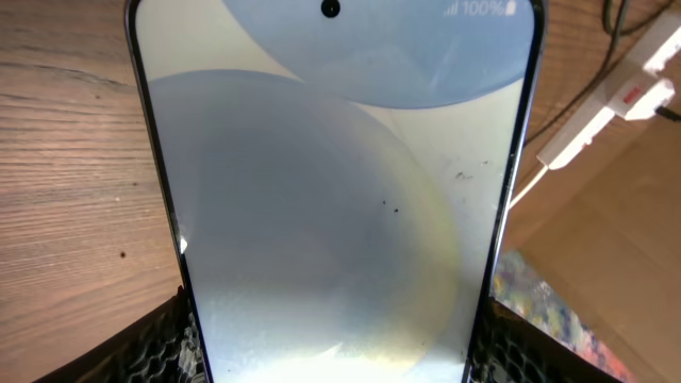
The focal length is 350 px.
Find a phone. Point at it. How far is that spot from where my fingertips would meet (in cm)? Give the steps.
Where the fingertips would meet: pixel (337, 314), depth ≈ 9.5 cm
Phone: pixel (336, 107), depth ≈ 6.7 cm
Forward = object depth − fingertip depth = 6.7 − 9.5 = -2.8 cm
Right of the fingertips ≈ 0.0 cm
Down from the fingertips ≈ -5.0 cm
Distance = √(forward² + right² + down²) = √((-2.8)² + 0.0² + (-5.0)²) = 5.7 cm
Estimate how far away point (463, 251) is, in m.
0.080
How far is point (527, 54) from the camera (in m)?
0.063
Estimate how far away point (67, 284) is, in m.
0.223
